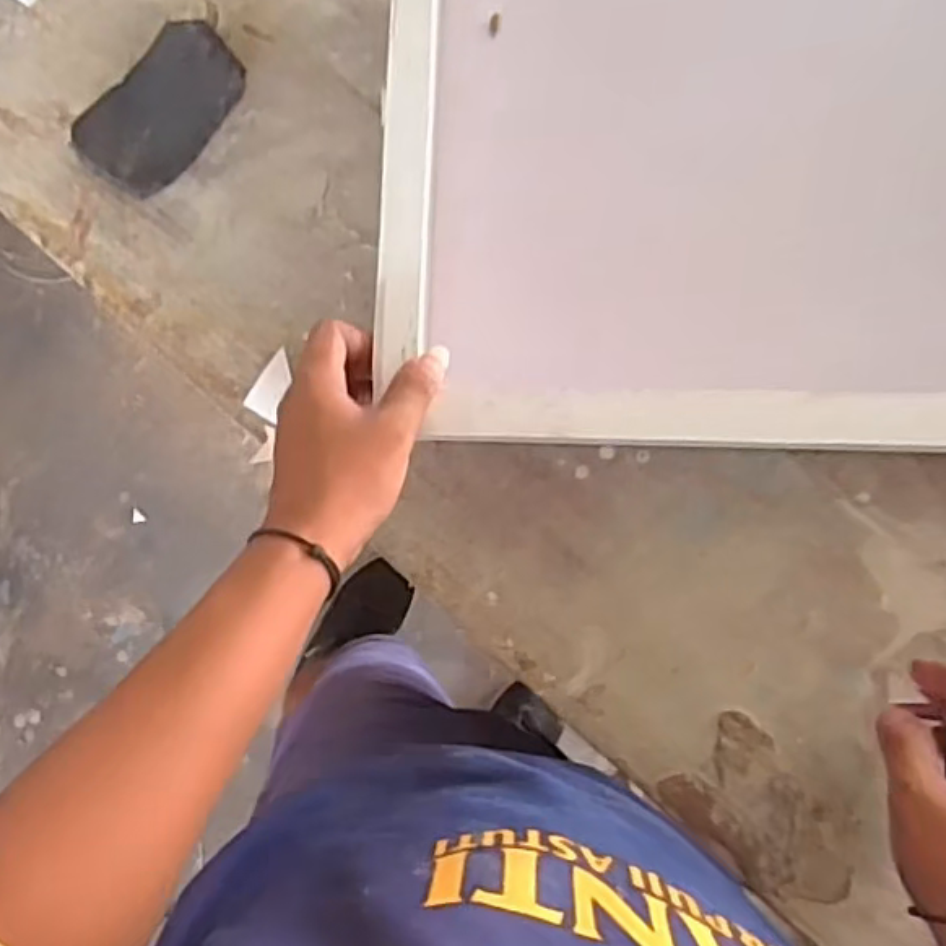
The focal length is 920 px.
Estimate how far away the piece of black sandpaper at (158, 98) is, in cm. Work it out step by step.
Endpoints: (224, 39), (98, 174)
True span ≈ 11.2 cm
Span in the image = √((224 − 98)² + (174 − 39)²) = 185 px
Distance = focal length × true span / span in the image = 920 × 11.2 / 185 = 55.7 cm
